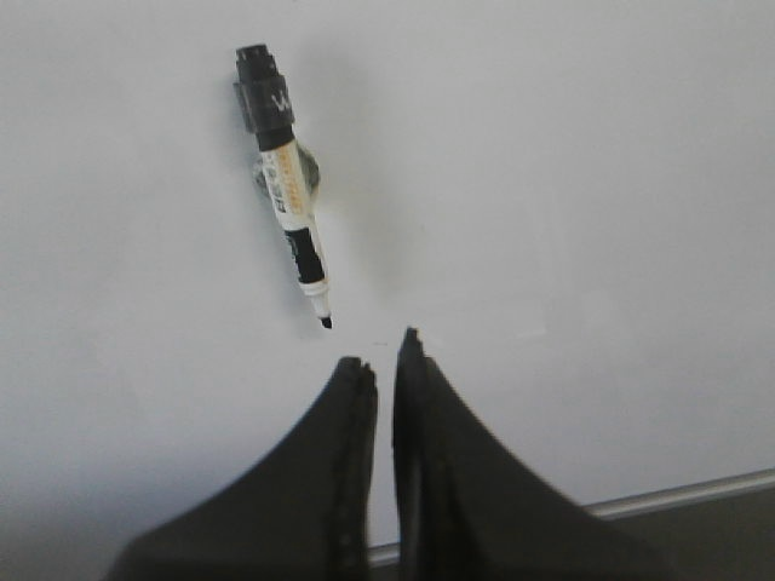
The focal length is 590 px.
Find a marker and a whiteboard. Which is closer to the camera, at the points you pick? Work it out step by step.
Marker: pixel (262, 91), depth ≈ 25.1 cm
Whiteboard: pixel (547, 172), depth ≈ 30.8 cm
Depths: 25.1 < 30.8
Answer: marker
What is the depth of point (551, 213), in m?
0.318
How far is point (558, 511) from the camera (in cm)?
6.6
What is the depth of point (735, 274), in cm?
35.0
